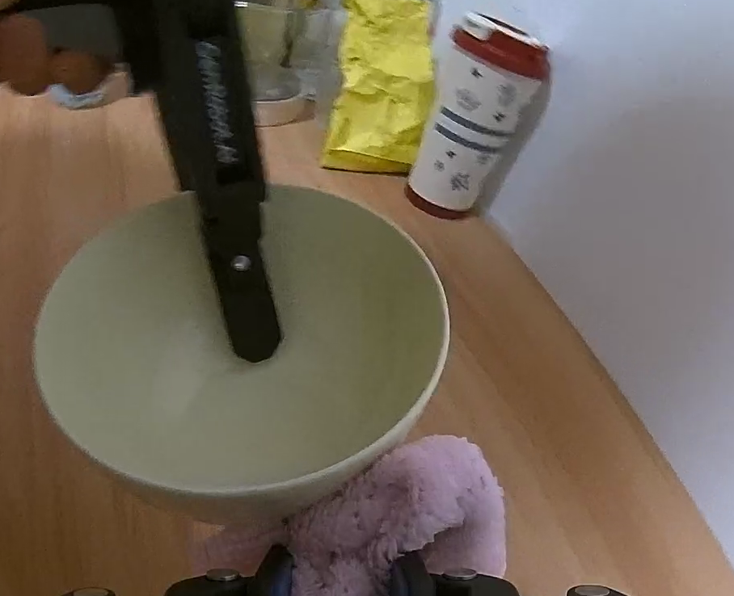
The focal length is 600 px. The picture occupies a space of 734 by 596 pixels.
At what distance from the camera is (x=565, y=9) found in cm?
46.8

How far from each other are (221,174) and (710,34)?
371 mm

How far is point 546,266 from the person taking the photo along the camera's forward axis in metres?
0.507

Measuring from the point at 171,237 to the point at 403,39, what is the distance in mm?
442

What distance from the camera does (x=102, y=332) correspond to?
17.1 centimetres

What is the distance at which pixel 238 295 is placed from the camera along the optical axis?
0.619 feet

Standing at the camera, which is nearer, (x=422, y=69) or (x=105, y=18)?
(x=105, y=18)

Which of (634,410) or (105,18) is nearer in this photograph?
(105,18)

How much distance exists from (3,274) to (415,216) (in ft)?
1.109

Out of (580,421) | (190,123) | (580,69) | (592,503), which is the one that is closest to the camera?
(190,123)

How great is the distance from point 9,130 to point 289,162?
0.271 meters

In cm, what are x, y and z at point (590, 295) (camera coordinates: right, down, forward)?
(17.9, -0.7, 46.4)

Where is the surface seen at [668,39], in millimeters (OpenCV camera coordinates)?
(221, -202, 381)

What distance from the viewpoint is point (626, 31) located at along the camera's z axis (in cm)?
41.5

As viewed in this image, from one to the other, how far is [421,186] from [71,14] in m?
0.400

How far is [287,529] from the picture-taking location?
13.0 cm

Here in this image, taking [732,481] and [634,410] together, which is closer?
[732,481]

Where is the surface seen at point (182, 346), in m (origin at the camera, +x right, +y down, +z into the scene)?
(-0.061, 0.015, 0.194)

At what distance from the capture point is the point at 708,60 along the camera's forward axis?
1.162 ft

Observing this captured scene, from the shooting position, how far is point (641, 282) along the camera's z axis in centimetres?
42.0

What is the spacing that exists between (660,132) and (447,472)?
14.84 inches

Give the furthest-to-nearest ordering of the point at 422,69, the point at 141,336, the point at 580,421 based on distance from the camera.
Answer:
the point at 422,69 → the point at 580,421 → the point at 141,336

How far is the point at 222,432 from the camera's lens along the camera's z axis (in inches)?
7.23
